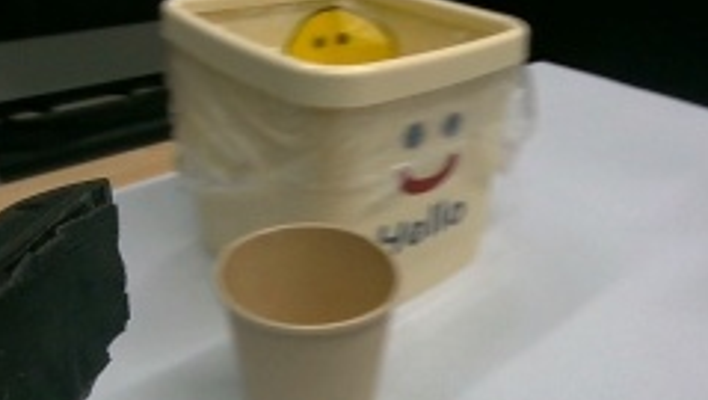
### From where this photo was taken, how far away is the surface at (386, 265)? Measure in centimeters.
27.1

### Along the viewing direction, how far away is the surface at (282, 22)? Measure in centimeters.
41.8

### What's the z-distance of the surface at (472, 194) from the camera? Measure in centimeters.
37.2

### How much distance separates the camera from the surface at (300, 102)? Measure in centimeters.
27.7

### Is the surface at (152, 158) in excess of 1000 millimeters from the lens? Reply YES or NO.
NO

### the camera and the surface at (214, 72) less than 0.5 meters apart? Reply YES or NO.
YES

